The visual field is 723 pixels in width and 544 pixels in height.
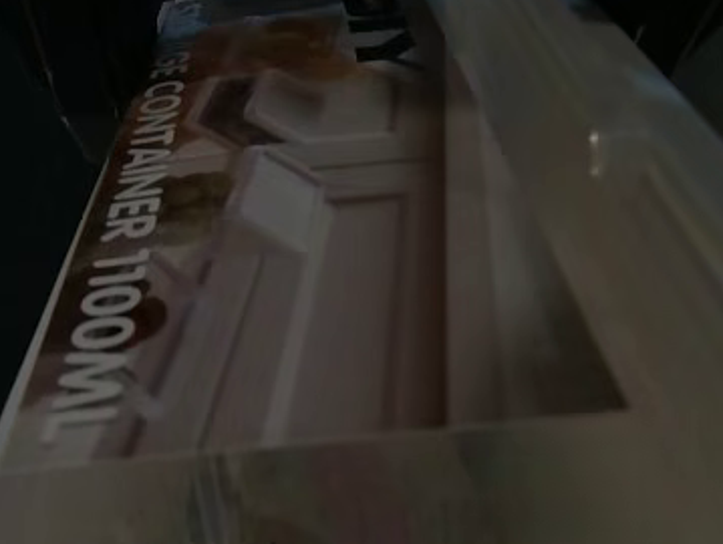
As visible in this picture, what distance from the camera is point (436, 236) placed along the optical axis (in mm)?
83

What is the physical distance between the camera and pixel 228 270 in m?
0.078

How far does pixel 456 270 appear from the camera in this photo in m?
0.082

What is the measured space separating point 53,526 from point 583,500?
0.049m

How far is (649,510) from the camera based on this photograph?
0.077 meters

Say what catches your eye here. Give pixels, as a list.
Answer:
- clear plastic container (337,313)

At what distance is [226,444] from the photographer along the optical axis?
0.245ft

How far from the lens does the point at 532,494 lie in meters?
0.077

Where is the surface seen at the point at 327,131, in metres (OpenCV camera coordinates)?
(-0.004, -0.015, 0.089)

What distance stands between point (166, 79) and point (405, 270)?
0.038m

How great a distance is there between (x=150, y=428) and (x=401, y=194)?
0.113 ft

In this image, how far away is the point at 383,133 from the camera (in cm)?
9.0

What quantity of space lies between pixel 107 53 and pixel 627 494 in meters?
0.067

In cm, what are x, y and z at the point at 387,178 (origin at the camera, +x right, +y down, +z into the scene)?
(0.3, -1.0, 8.6)

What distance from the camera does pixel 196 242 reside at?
0.078 meters
